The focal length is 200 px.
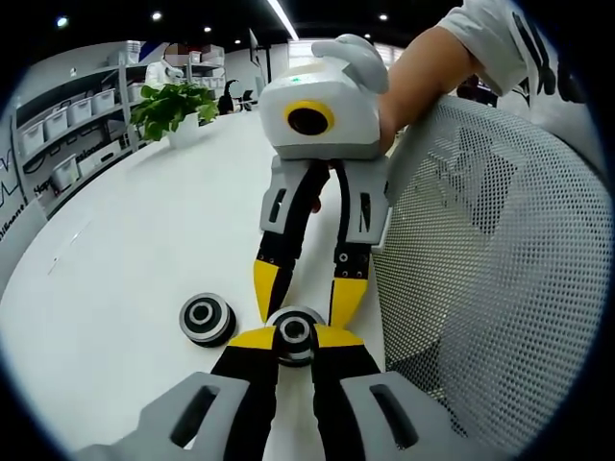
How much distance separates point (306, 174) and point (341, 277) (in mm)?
78

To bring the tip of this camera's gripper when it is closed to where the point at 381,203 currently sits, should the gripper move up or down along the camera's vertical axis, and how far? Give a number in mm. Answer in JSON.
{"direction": "up", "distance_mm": 79}

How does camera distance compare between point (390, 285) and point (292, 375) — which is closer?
point (292, 375)

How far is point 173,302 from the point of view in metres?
0.156

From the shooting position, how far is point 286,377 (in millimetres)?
113

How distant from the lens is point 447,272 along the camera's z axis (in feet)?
0.450

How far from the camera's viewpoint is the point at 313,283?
0.176 m

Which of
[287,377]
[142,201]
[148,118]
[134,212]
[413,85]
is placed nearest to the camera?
[287,377]

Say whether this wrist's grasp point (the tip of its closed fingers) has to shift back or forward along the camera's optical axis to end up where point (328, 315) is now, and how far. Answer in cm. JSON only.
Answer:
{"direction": "forward", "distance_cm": 3.6}

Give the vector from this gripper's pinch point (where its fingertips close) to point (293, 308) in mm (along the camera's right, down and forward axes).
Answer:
(-11, -7, 21)

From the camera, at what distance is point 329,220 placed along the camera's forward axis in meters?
0.246

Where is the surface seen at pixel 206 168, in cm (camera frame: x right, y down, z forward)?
(-22.7, -15.4, 41.6)

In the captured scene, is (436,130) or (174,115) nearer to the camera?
(436,130)

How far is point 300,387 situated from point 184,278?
0.149m

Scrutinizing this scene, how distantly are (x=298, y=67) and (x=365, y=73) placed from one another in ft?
0.136

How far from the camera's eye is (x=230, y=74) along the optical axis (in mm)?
3443

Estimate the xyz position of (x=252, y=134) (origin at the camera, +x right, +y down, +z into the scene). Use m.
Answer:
(-0.188, -0.362, 0.658)

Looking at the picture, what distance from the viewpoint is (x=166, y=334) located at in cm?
13.0

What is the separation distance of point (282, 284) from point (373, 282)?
82 millimetres

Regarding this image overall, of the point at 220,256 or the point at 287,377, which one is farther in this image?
the point at 220,256

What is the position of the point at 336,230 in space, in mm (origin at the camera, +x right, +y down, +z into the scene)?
(37, -6, 233)

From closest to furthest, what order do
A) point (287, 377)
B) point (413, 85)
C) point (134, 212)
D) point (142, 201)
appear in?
point (287, 377), point (413, 85), point (134, 212), point (142, 201)

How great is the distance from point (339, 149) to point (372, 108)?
0.117ft

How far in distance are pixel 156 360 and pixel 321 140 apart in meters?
0.208

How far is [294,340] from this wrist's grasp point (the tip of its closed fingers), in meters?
0.013

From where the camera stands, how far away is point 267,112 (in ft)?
0.338

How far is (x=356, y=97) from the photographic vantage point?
8.7 cm
